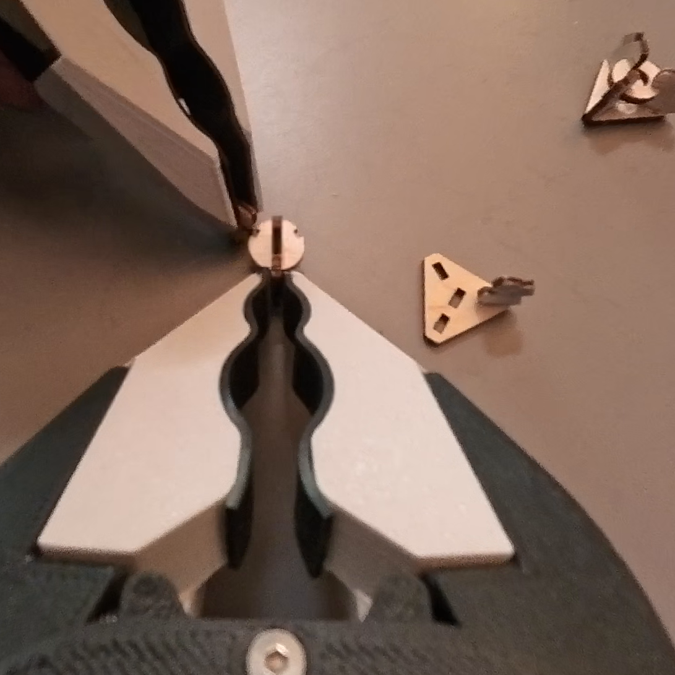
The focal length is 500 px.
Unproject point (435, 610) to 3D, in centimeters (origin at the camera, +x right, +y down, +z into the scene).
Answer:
(1.1, 3.3, 6.3)

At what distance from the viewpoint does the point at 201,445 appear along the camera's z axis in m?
0.078

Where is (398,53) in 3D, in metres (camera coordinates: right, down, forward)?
(0.022, -0.107, 0.188)

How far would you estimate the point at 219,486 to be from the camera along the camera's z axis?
71 millimetres

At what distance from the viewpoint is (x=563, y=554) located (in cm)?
6.9

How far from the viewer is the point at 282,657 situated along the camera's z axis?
0.175 ft

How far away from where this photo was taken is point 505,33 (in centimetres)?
19.6

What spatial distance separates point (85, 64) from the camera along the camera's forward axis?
0.102 m

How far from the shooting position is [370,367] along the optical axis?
9.8cm

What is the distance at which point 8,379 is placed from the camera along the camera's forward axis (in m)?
0.141

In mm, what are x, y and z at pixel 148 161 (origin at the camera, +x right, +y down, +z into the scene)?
(-49, -46, 122)

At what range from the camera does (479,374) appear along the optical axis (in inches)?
6.30
